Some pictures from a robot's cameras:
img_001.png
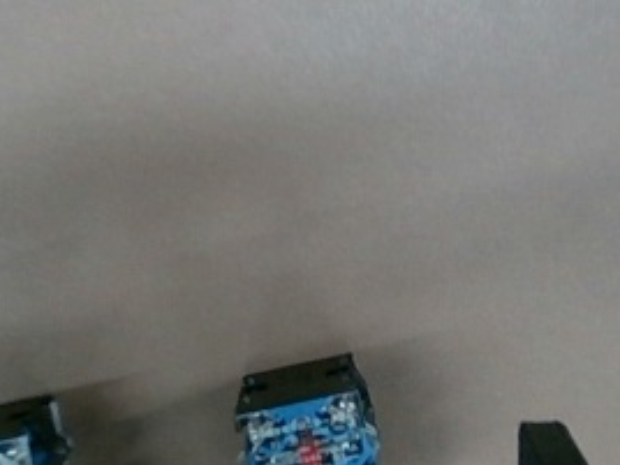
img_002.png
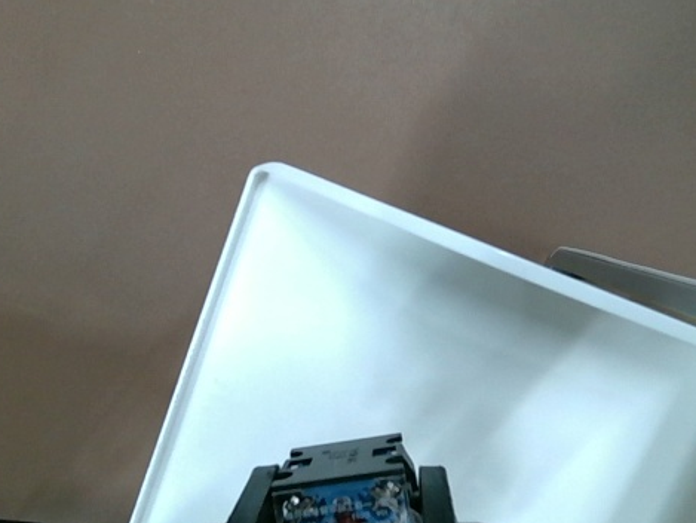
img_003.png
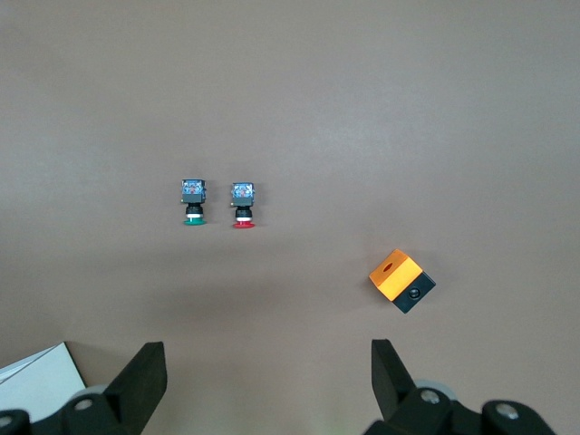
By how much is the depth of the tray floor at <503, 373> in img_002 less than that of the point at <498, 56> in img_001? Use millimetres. 31
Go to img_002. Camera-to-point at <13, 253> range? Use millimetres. 362
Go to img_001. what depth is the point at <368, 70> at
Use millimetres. 241
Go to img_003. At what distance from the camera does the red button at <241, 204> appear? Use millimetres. 599
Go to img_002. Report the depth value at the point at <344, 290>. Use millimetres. 209
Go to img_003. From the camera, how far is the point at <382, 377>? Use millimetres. 137
